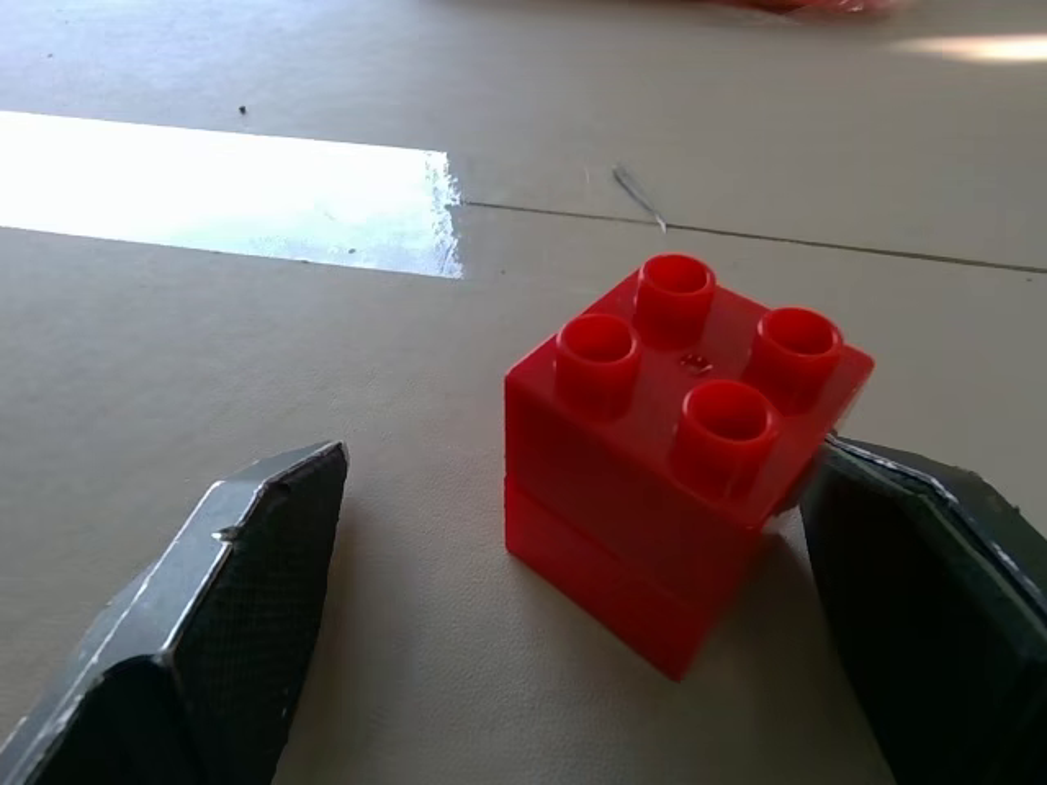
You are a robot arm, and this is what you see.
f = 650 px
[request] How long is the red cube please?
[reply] 47 mm
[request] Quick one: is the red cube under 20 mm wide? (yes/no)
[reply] no
